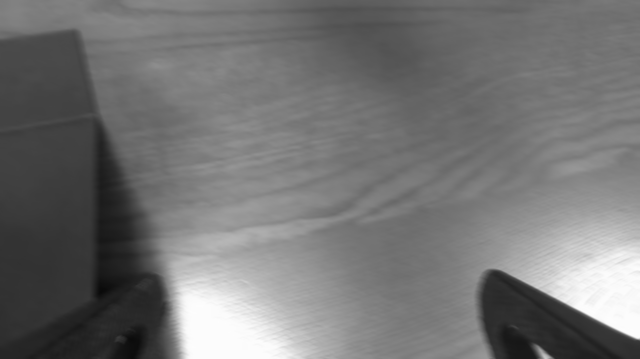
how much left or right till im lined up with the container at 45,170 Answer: Left 22.2 centimetres
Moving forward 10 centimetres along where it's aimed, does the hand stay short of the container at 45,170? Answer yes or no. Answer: Yes
